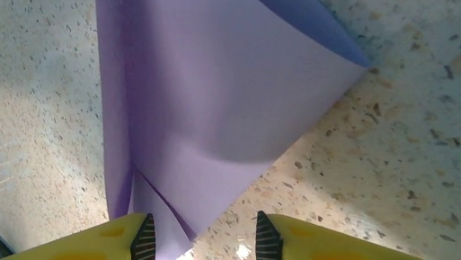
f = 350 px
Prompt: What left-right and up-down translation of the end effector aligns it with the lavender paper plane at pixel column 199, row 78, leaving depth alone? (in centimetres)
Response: 0 centimetres to the left, then 3 centimetres up.

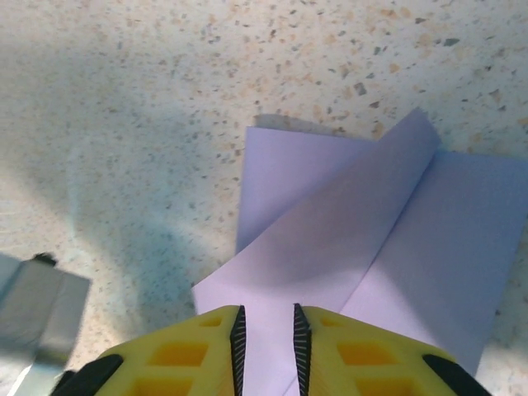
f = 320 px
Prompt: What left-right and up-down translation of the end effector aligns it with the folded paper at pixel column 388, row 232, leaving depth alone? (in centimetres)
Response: 4 centimetres to the right, then 2 centimetres up.

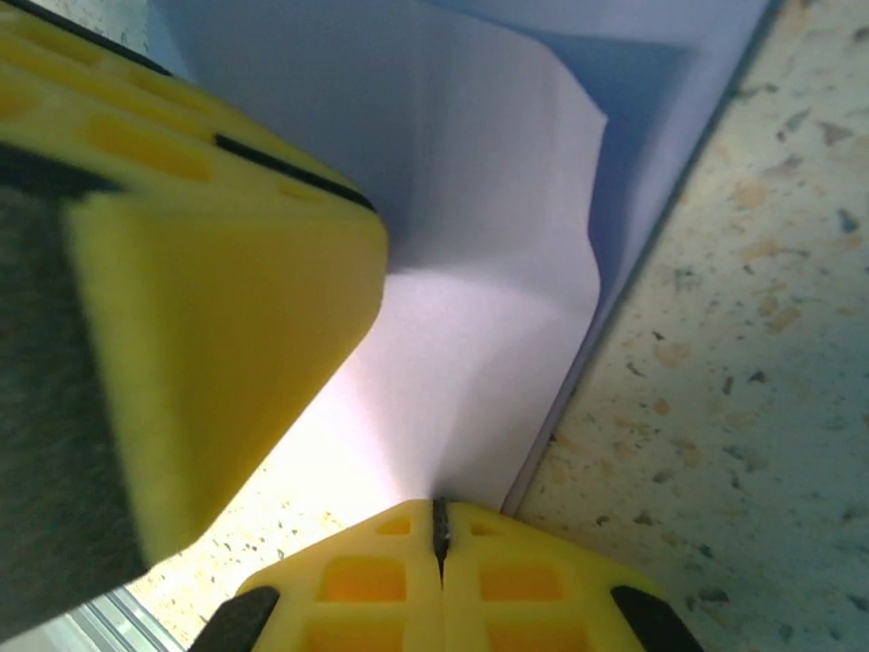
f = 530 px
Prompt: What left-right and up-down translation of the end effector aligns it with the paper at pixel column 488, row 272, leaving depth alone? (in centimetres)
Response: 1 centimetre to the right, then 5 centimetres up.

